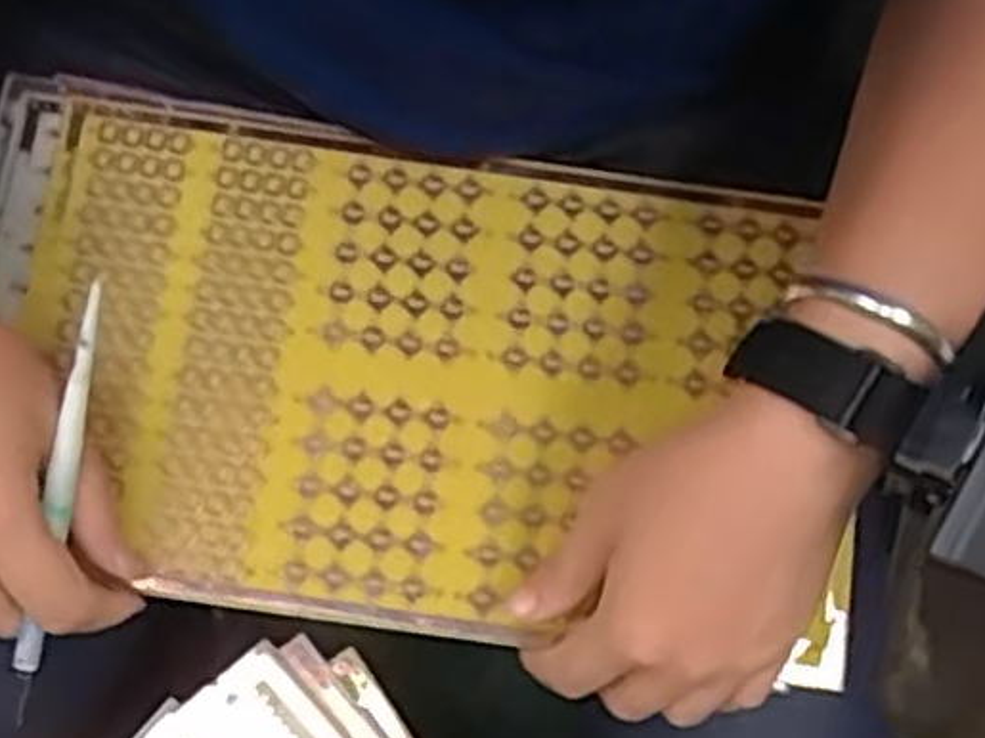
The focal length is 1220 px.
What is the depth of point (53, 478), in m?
0.409
